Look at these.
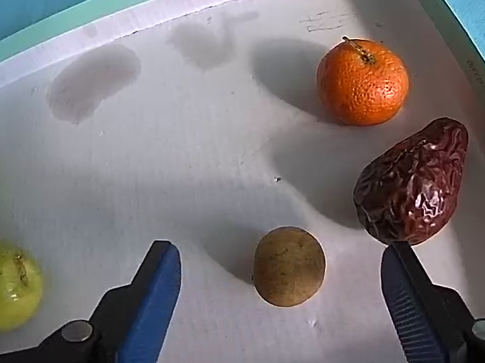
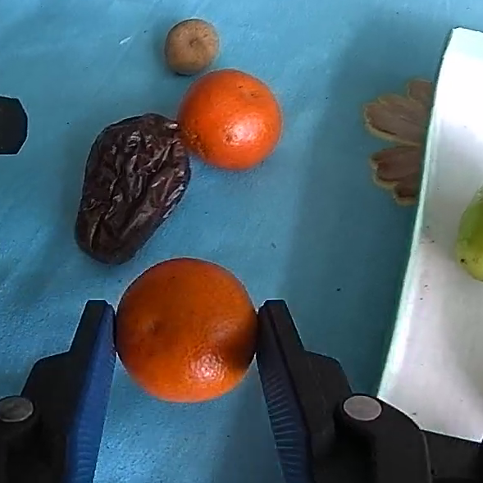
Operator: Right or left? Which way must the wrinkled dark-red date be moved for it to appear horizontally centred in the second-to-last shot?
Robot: left
